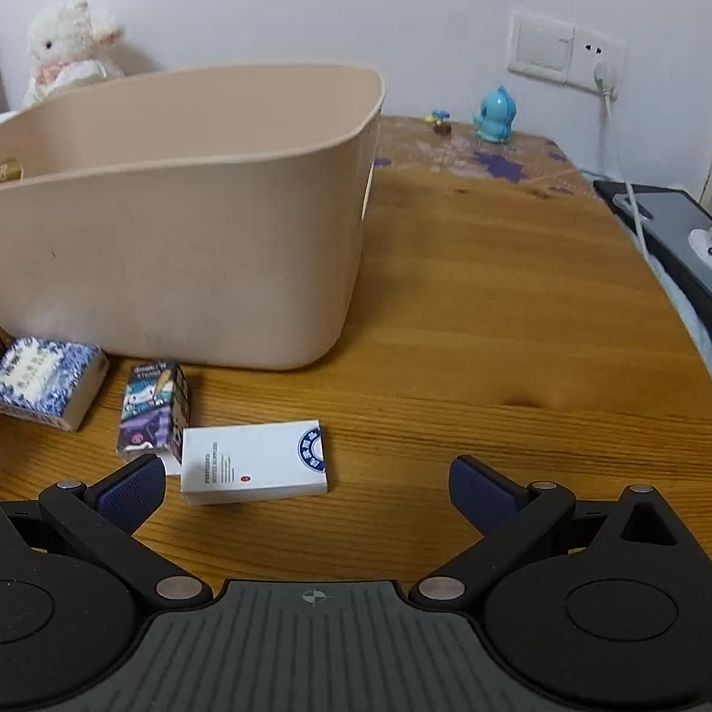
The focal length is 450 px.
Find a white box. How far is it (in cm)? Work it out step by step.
Position in the image: (257, 462)
Edge pixels: (180, 467), (324, 458)
Span in pixels = sqrt((324 - 180)**2 + (467 - 458)**2) = 144 px
Physical span ~ 5.9 cm
Depth = focal length * physical span / span in pixels = 450 * 5.9 / 144 = 18.4 cm
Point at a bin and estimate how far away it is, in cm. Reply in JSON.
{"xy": [168, 236], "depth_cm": 15.3}
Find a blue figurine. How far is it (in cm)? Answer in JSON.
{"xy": [495, 117], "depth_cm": 44.4}
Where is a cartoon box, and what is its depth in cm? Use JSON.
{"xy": [153, 409], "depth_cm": 18.2}
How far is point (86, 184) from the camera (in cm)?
13.6
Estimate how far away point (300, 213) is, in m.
0.149
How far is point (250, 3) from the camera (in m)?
0.436
